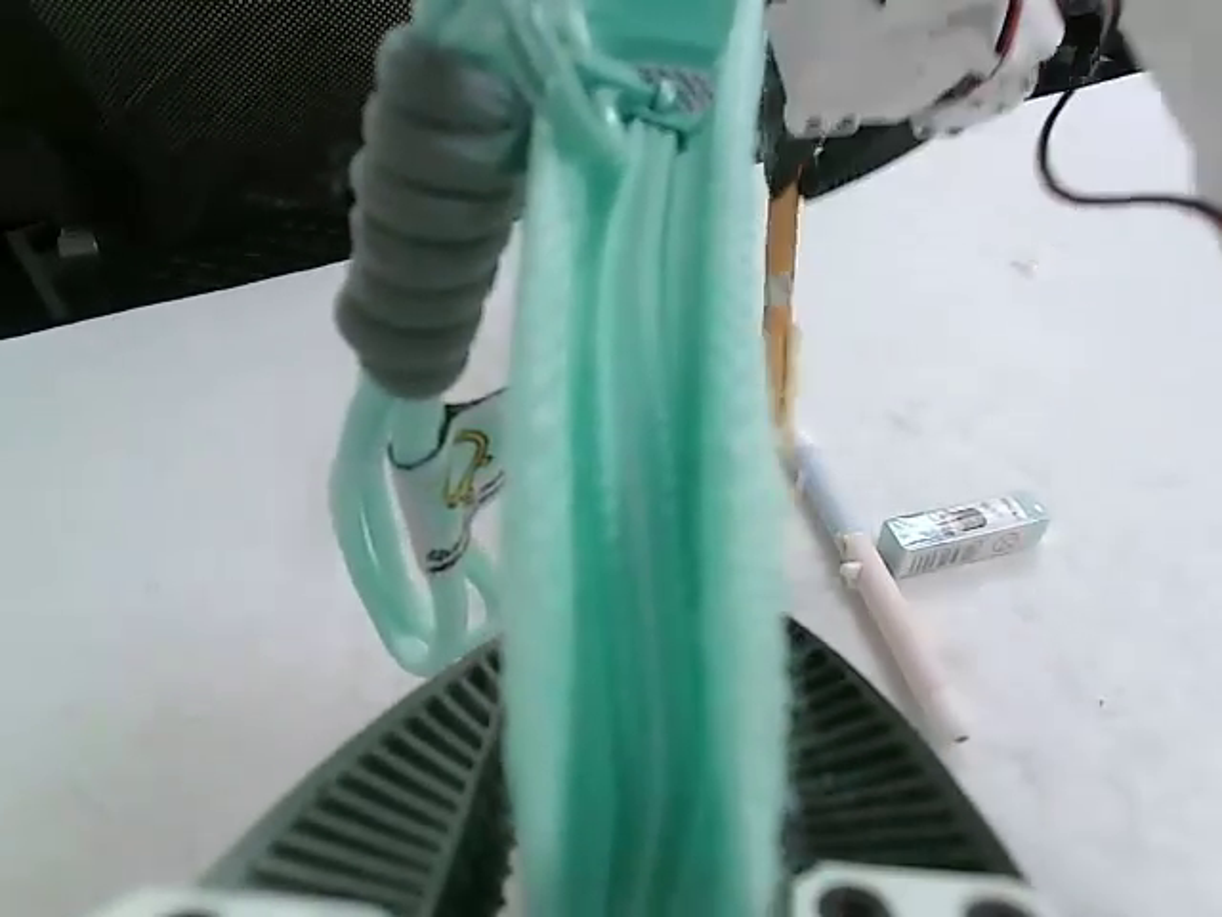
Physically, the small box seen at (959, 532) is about 6.0 centimetres in length.
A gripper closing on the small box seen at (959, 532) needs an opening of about 2.1 centimetres.
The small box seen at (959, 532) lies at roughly 30.7 centimetres from the camera.
